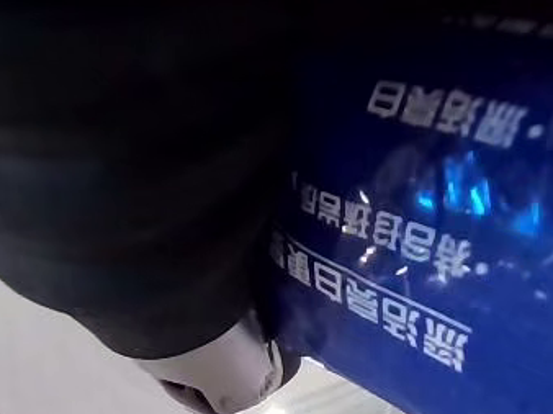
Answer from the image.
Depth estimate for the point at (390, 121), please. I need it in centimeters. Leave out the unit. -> 6.5
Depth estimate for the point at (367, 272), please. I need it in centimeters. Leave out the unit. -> 6.8
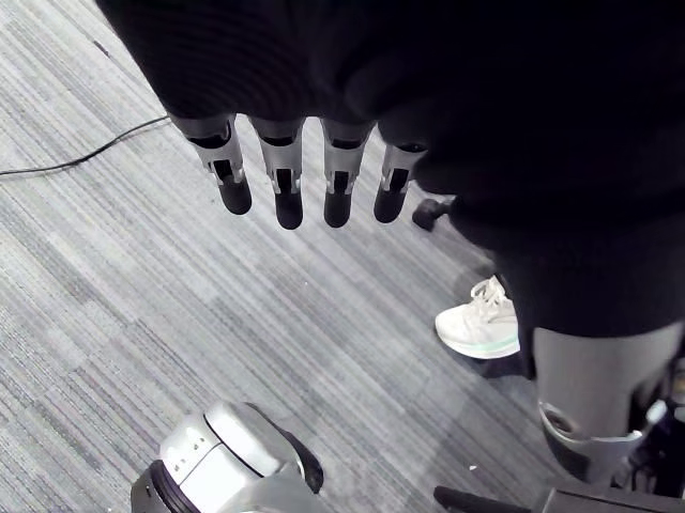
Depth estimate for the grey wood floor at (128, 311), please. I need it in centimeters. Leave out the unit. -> 52.7
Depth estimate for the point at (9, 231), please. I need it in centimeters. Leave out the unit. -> 51.6
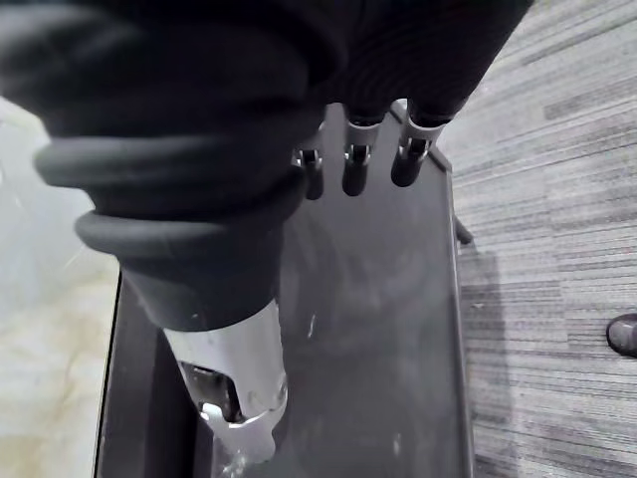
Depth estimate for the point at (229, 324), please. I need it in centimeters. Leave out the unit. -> 6.9
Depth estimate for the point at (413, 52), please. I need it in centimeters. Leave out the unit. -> 6.5
